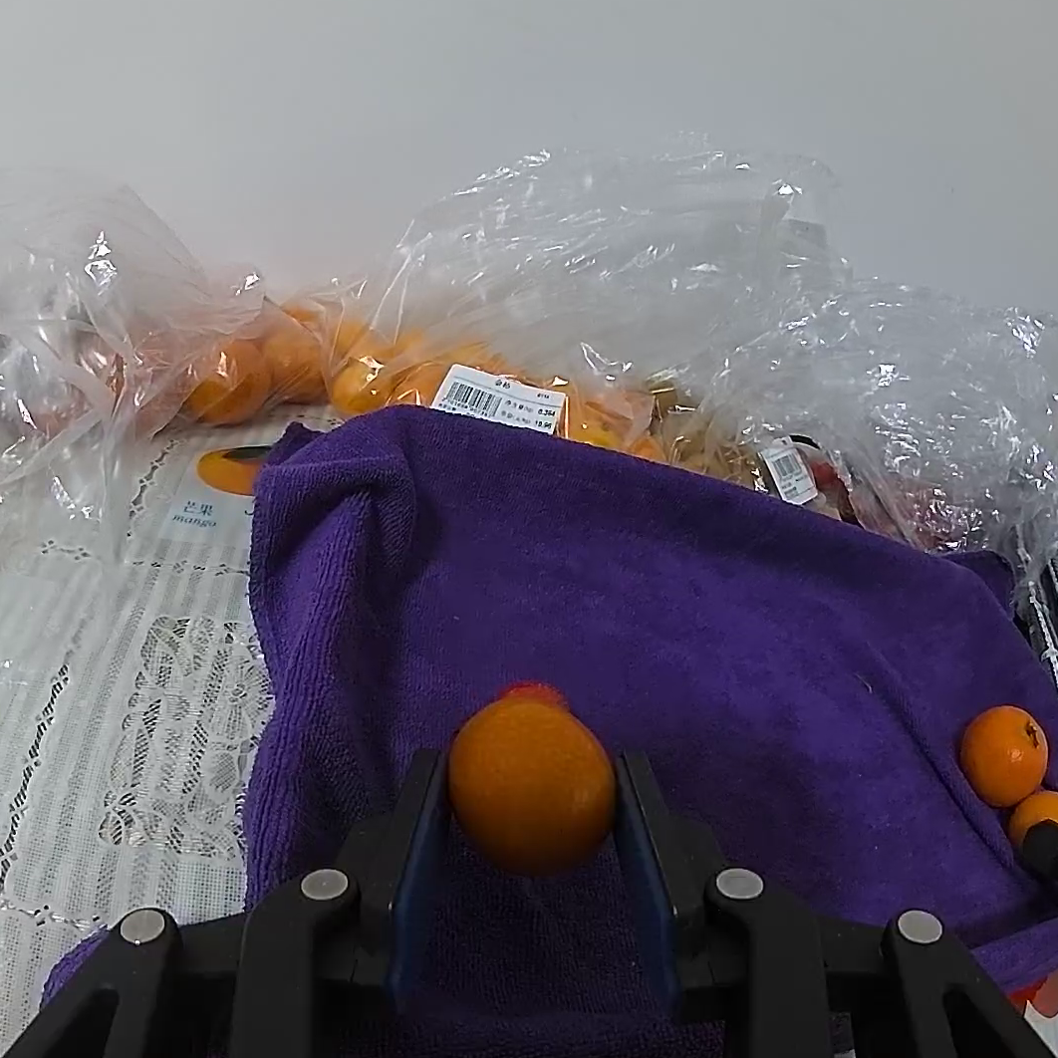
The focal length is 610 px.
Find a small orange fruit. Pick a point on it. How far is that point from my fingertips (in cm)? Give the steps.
Where the fingertips would meet: at (527, 771), depth ≈ 13.1 cm
Small orange fruit: at (532, 784), depth ≈ 10.4 cm
Forward = object depth - fingertip depth = 10.4 - 13.1 = -2.7 cm
Right of the fingertips ≈ 0.1 cm
Down from the fingertips ≈ -0.5 cm
Total distance = √(forward² + right² + down²) = √((-2.7)² + 0.1² + (-0.5)²) = 2.7 cm
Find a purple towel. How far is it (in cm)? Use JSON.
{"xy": [640, 600], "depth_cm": 23.0}
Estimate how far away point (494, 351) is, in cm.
28.3
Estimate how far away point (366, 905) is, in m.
0.07
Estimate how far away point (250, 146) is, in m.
0.25
